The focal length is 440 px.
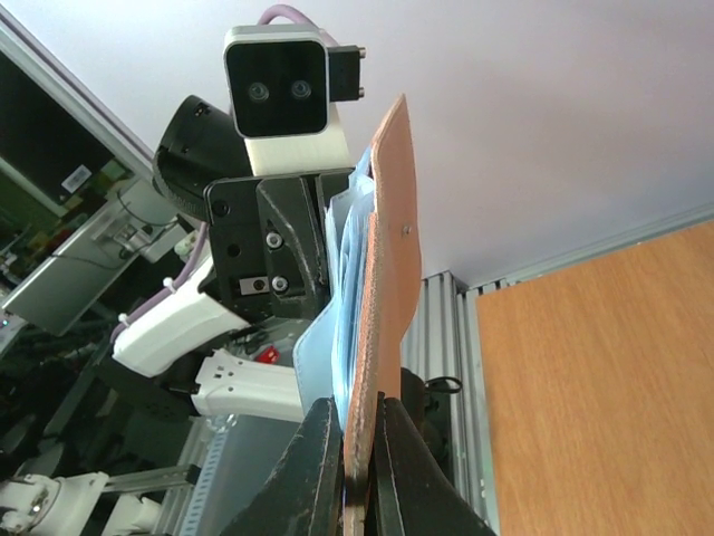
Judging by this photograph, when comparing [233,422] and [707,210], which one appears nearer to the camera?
[707,210]

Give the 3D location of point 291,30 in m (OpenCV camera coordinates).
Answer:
(-0.025, -0.093, 0.174)

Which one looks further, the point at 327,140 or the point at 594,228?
the point at 594,228

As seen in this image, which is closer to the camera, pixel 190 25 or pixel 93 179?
pixel 190 25

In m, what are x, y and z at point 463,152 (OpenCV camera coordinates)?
(0.152, -0.156, 0.607)

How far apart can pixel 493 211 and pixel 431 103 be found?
0.654ft

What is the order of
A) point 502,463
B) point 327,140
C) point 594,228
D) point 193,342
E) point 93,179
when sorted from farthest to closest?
point 93,179
point 594,228
point 502,463
point 193,342
point 327,140

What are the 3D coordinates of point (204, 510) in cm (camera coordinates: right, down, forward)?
(-25.0, 41.3, 73.0)

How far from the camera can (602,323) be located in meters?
0.55

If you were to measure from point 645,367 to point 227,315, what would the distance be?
17.85 inches

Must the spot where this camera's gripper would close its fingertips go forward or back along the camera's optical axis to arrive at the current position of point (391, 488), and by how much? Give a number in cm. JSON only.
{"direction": "back", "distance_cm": 3.5}

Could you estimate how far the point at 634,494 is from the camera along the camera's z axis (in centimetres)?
41.7

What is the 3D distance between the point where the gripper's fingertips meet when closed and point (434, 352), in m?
0.60

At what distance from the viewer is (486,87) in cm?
54.3

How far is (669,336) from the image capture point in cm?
49.2

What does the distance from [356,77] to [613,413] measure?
18.43 inches

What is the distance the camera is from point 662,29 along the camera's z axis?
47.8 centimetres

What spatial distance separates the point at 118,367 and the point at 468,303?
508 mm

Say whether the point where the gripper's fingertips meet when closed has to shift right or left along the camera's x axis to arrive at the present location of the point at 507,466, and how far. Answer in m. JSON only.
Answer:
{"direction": "right", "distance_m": 0.176}

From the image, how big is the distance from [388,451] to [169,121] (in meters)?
0.67

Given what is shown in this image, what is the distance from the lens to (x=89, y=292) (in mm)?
841

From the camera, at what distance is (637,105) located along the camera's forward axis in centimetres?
53.5

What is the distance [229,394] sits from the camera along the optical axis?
484 millimetres

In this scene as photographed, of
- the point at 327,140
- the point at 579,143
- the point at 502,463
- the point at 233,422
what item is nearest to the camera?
the point at 327,140

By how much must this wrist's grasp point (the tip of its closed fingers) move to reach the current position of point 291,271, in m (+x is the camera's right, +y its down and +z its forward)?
(-0.029, -0.031, 0.104)

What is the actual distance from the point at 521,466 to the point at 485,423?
6.9cm

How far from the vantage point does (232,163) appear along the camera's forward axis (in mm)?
272
